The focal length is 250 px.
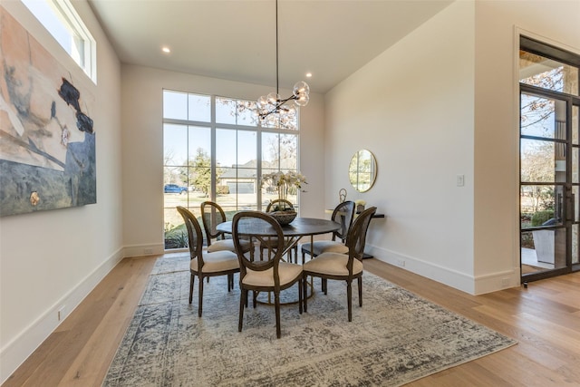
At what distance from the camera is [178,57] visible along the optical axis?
4078 mm

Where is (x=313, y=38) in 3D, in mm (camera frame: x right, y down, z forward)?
(322, -2161, 3553)

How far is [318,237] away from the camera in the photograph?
591cm

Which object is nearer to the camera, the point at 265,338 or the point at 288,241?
the point at 265,338

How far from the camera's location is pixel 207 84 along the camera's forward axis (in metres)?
4.80

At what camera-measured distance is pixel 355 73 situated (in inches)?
183

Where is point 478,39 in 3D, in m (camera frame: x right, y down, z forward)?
(2.02, -1.64, 2.72)

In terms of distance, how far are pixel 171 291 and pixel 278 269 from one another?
61.7 inches

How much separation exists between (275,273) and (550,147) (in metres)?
3.85

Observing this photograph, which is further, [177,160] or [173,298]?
[177,160]

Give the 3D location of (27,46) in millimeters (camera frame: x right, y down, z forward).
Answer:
(-1826, -1022, 1773)

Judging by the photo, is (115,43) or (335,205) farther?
(335,205)

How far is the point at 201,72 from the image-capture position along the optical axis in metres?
4.63

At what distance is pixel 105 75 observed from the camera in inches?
139

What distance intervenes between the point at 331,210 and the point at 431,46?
274 cm

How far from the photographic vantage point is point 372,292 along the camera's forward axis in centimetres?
281

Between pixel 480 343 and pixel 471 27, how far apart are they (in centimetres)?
304

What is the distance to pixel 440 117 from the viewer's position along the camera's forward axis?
3.10 m

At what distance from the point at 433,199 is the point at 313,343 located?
7.65 feet

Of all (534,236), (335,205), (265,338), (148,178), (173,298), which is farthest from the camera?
(335,205)

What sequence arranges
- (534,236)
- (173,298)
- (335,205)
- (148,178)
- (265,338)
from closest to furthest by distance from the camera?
(265,338)
(173,298)
(534,236)
(148,178)
(335,205)

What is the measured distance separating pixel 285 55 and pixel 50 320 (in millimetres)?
4181

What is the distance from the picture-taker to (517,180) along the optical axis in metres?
2.96
